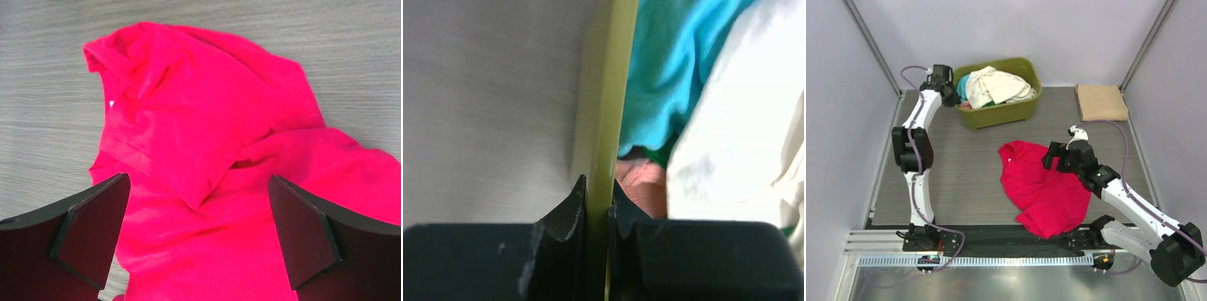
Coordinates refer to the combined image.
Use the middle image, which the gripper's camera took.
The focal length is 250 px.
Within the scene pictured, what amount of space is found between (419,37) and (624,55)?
0.667ft

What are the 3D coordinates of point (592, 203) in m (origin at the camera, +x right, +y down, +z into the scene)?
(-0.004, 0.020, 0.094)

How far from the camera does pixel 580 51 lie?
24.0 centimetres

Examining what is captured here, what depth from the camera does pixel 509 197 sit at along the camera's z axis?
0.248 m

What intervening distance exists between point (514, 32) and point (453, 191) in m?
0.158

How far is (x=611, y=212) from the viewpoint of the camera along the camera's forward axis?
9.1cm

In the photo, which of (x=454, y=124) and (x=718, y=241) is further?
(x=454, y=124)

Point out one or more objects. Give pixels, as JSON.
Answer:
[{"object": "teal shirt", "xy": [672, 69]}, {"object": "cream-white shirt", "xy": [741, 125]}]

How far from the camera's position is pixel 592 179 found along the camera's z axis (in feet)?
0.306

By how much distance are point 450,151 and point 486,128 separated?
3.8cm

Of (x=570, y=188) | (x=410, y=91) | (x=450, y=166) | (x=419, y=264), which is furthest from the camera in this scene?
(x=570, y=188)

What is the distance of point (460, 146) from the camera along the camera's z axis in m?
0.225

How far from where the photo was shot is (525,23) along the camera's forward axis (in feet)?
0.724

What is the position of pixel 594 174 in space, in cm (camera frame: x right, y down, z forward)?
(-0.4, 0.8, 9.3)

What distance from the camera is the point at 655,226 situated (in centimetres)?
3.4

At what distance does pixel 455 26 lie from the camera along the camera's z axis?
20.6cm

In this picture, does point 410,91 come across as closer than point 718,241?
No

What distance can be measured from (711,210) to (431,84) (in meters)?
0.288
